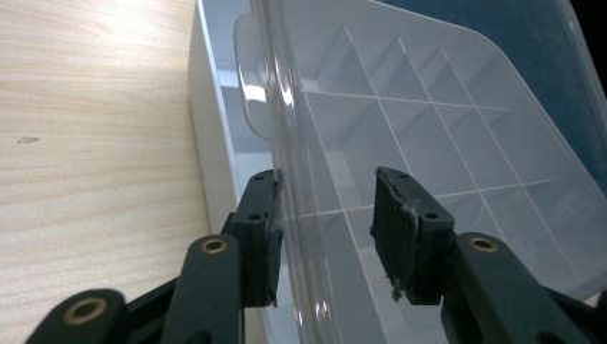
Identify the one closer to the camera: the spot at (93, 125) or the spot at (176, 20).
1. the spot at (176, 20) 2. the spot at (93, 125)
=> 2
How far does the camera sit from the spot at (75, 122)?
1. 12.5in 2. 7.2in
=> 2
Could you tell me how far apart the spot at (7, 245) and the spot at (176, 20) really are?
1. 3.8in 2. 1.9in 3. 0.9in 4. 7.7in
=> 4
The spot at (191, 194) — depth?
1. 20.7in 2. 7.6in 3. 12.6in
=> 2
need distance the spot at (93, 125) to the spot at (75, 122)
1. 0.8in 2. 0.4in
=> 2
Please tell me the depth of the spot at (53, 108) as seen from the camera.
1. 15.7in 2. 7.2in 3. 1.5in 4. 3.3in
=> 2
quick check: the spot at (7, 245) or the spot at (89, 105) closer to cam?
1. the spot at (7, 245) 2. the spot at (89, 105)
=> 1
